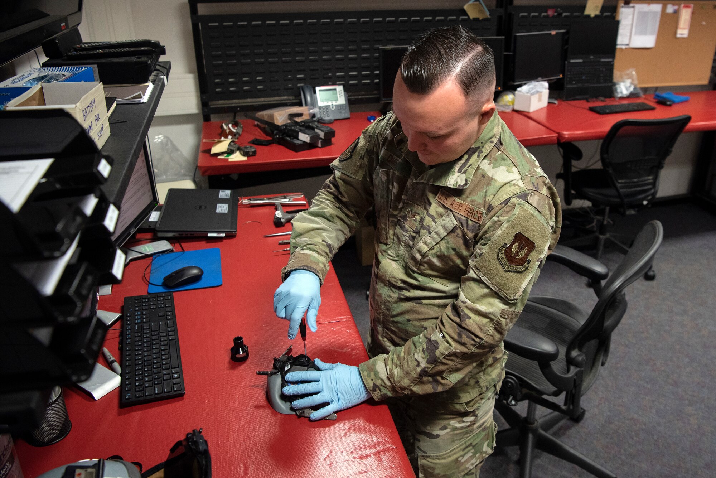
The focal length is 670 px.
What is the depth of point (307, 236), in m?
2.095
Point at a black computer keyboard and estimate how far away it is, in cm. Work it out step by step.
Position in the image: (149, 351)
Edge pixels: (149, 401), (151, 295)
Apparent span = √((151 - 149)² + (401 - 295)²) = 106 px
Physical span ≈ 31.8 cm
Depth = focal length · physical span / apparent span = 670 · 31.8 / 106 = 201.0 cm
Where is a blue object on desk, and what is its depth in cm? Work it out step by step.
Position in the image: (183, 261)
Edge pixels: (149, 275), (220, 263)
Apparent span = √((220 - 149)² + (275 - 263)²) = 72 px
Physical span ≈ 26.8 cm
Depth = focal length · physical span / apparent span = 670 · 26.8 / 72 = 249.4 cm
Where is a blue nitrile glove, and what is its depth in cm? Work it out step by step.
Position in the image: (327, 388)
Edge pixels: (282, 390), (366, 389)
Apparent span = √((366 - 282)² + (390 - 389)²) = 84 px
Physical span ≈ 23.0 cm
Depth = focal length · physical span / apparent span = 670 · 23.0 / 84 = 183.5 cm
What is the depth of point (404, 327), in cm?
201.6
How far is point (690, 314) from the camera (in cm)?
378.4
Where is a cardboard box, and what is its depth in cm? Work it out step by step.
Position in the image: (71, 103)
Edge pixels: (25, 91), (108, 116)
Apparent span = √((108 - 25)² + (116 - 91)²) = 87 px
Physical span ≈ 23.3 cm
Depth = focal length · physical span / apparent span = 670 · 23.3 / 87 = 179.4 cm
